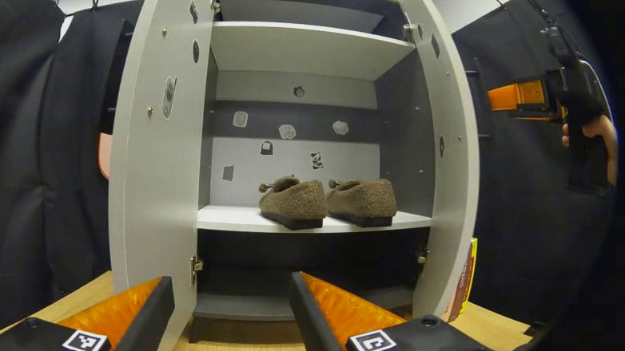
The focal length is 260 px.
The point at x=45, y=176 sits 0.554 m from the camera.
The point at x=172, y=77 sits 0.236 m from the camera.
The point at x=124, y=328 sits 0.070 m from the camera.
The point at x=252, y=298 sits 0.554 m from the camera.
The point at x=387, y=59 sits 0.605 m from the camera.
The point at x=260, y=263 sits 0.739 m from the camera.
